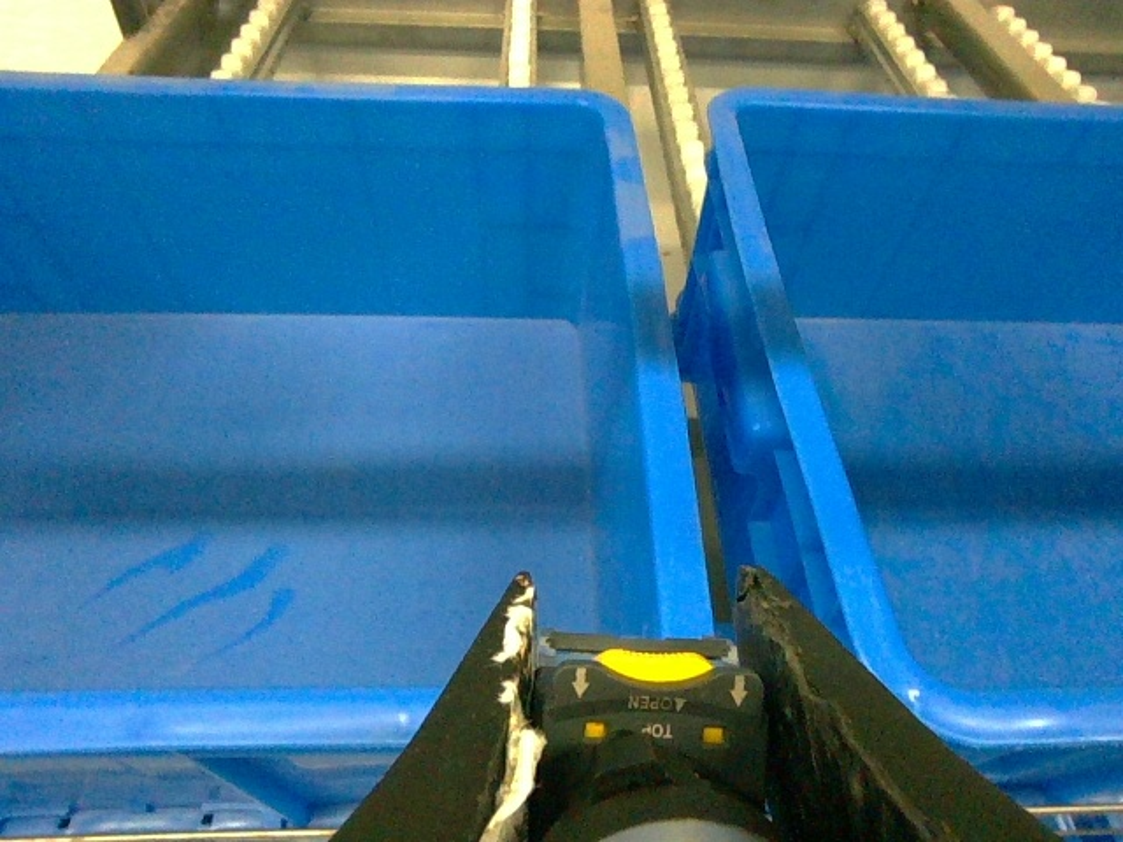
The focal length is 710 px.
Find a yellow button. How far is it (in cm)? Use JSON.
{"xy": [657, 667], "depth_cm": 8.4}
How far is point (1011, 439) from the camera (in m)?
0.458
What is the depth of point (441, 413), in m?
0.440
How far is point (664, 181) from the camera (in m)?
0.715
